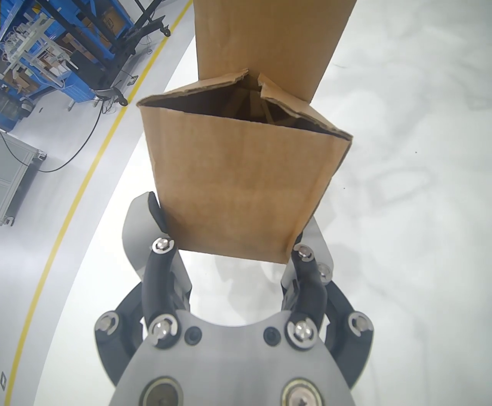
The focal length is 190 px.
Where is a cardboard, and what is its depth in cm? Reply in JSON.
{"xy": [245, 160], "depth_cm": 7.9}
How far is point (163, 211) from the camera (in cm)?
10.0
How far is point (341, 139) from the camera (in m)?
0.068
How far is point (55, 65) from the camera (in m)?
2.076
